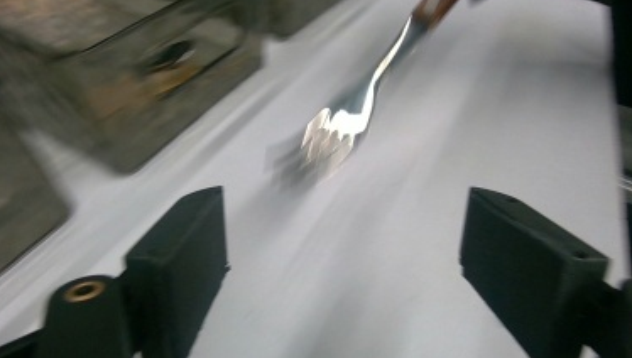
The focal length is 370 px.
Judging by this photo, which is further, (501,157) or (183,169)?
(501,157)

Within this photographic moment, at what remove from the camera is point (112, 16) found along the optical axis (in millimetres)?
323

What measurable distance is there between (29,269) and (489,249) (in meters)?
0.195

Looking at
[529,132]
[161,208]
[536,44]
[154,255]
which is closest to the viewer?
[154,255]

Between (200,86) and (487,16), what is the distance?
0.321 meters

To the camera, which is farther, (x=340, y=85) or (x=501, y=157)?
(x=340, y=85)

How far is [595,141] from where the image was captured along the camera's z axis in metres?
0.269

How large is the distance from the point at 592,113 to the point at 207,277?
32.7cm

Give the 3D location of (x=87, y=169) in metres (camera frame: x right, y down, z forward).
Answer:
(-0.132, -0.005, 0.209)

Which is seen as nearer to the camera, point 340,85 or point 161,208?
point 161,208

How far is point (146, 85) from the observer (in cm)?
19.2

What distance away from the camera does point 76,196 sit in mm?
197

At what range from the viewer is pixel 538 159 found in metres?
0.250

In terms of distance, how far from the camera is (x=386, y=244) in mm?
195

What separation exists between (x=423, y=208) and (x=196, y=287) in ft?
0.527

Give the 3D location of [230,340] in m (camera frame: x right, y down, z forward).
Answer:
(-0.037, 0.070, 0.156)

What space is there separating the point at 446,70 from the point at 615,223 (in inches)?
6.60

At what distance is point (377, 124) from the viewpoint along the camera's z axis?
0.260 meters

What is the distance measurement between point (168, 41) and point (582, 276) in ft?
0.659

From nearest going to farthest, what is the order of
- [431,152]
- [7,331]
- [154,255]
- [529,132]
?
[154,255]
[7,331]
[431,152]
[529,132]

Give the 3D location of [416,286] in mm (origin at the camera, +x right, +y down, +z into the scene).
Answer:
(50, 53, 180)

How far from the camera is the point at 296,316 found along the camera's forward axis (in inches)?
6.51

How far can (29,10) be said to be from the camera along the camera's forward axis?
1.044ft
